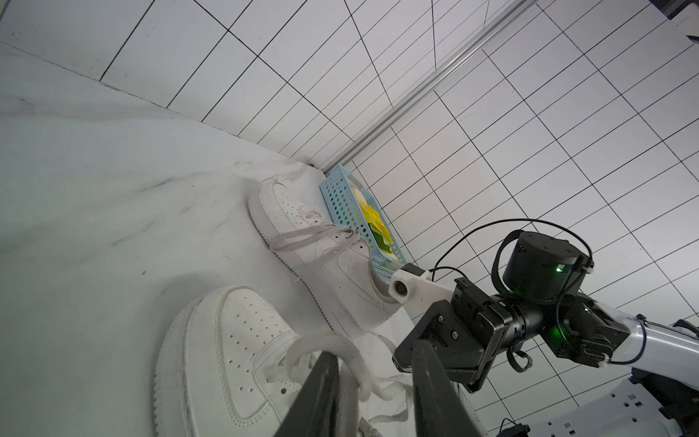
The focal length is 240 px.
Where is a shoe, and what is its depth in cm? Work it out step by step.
Pixel: (324, 251)
Edge pixels: (267, 179), (379, 324)
Size in the image = sqrt((379 - 267)**2 + (324 - 179)**2) = 183 px
Actual size ~ 26.2 cm
Distance = focal length * actual size / size in the image = 240 * 26.2 / 183 = 34.4 cm
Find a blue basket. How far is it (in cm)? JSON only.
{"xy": [340, 201], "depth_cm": 60.7}
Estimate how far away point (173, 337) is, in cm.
18.2
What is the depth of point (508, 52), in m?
0.671
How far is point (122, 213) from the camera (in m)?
0.217
